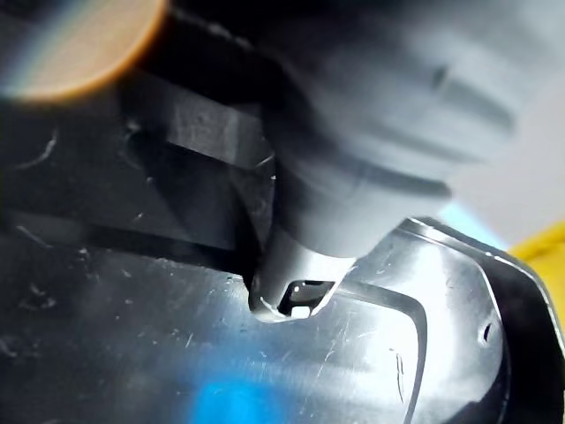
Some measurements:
> I need to know: is the surface at 315,264 over 0.2 meters from the camera?
No
> What distance is the surface at 374,112 from the camera at?
Approx. 0.090 meters
> Tell me how far into the scene the surface at 30,45 sits, measured from the camera.
Approx. 0.085 meters
> Give me the depth of the surface at 11,327.
Approx. 0.084 meters
> How far apart are the surface at 24,39 and the surface at 44,34 in real space, point to point?
Approx. 0.006 meters
> What's the length of the vector from the surface at 315,264 to the surface at 30,45?
Approx. 0.115 meters
> Any idea how far the surface at 374,112 is from the surface at 11,327?
Approx. 0.137 meters
> what is distance of the surface at 307,342 to the camera
Approx. 0.118 meters
